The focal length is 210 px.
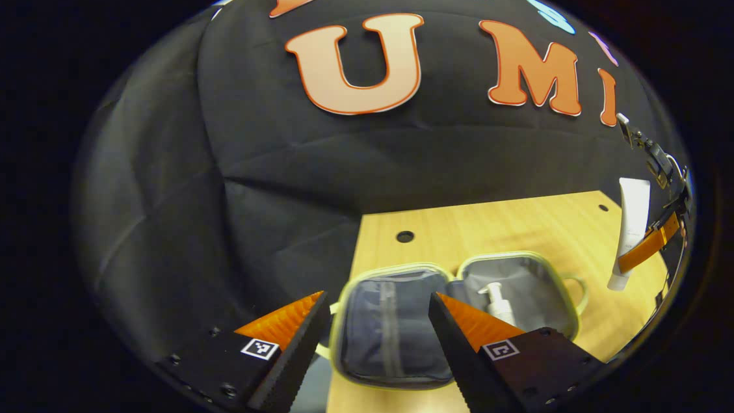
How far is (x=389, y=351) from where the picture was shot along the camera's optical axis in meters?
0.290

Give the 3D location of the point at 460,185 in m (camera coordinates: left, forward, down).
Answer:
(-0.302, 0.623, -0.081)

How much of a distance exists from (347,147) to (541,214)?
0.737 m

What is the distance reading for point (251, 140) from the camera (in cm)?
52.7

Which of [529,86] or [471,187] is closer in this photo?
[529,86]

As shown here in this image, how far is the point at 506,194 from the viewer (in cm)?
62.5

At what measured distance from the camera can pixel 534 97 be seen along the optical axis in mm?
339

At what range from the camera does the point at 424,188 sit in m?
0.656

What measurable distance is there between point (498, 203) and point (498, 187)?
0.117 m

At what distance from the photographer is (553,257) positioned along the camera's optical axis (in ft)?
1.331

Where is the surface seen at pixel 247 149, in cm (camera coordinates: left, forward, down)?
(36.9, 54.3, -19.8)

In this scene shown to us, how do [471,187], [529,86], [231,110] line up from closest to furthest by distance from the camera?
[529,86], [231,110], [471,187]

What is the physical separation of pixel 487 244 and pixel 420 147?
38.0cm

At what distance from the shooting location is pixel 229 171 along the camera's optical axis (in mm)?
568

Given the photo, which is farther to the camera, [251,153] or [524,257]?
[251,153]

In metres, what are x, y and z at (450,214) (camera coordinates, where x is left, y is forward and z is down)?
(-0.297, 0.695, 0.033)

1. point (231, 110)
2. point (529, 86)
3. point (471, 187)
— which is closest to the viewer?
point (529, 86)

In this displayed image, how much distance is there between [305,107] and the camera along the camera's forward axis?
0.482 m

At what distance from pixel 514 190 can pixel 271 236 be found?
2.942 ft

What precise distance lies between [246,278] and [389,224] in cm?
58.8

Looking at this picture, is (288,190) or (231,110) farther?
(288,190)

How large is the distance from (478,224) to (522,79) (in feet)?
1.760

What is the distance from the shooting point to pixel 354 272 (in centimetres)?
54.9
